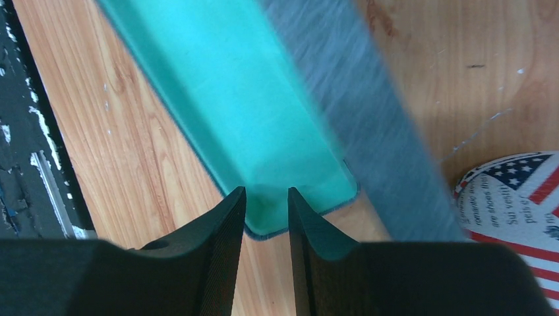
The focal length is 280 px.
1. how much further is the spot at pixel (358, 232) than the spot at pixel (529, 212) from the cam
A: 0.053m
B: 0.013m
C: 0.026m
A: 0.053m
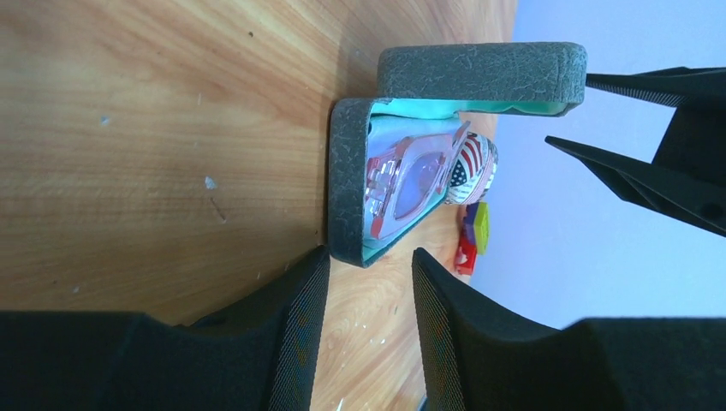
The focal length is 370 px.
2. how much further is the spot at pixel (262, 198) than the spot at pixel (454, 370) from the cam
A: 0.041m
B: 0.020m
A: 0.041m
